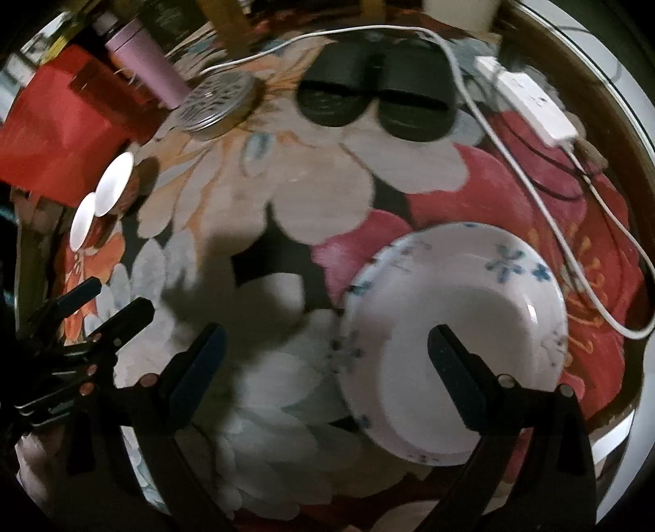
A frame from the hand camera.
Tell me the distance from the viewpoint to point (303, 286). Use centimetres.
Point (303, 286) sits about 23.9cm away.

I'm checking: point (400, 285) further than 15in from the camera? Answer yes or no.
No.

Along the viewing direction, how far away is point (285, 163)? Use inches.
10.8in.

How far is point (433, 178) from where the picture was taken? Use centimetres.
I'd estimate 23.7cm.

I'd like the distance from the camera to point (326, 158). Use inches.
Maybe 10.5in.

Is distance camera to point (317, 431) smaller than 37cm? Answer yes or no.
Yes.

